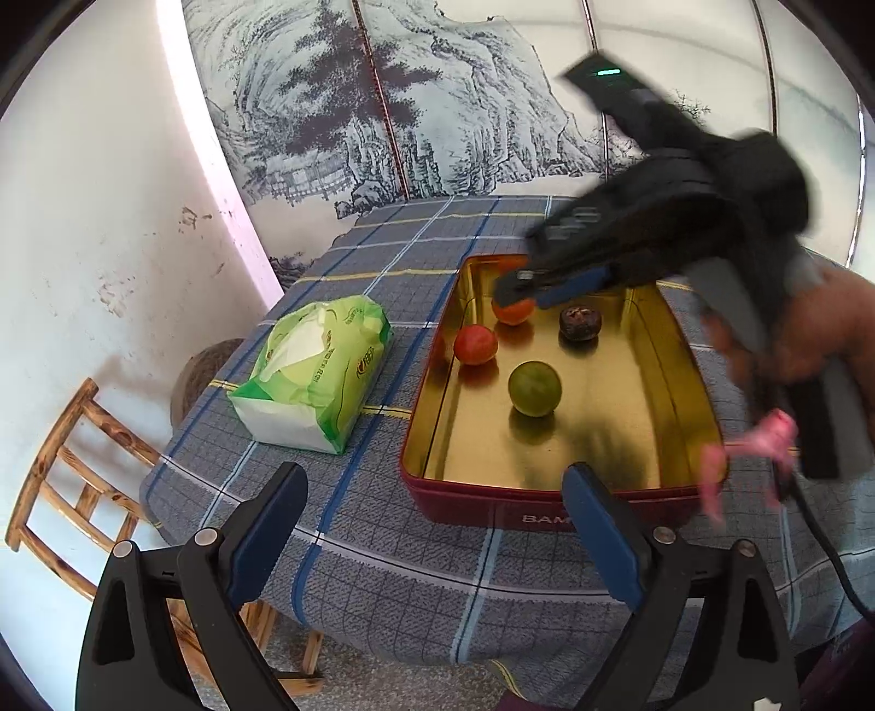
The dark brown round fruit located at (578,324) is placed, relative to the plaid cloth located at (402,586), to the right in this shot.
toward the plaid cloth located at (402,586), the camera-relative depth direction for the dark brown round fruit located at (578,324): closer
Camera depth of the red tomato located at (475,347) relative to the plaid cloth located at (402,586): farther.
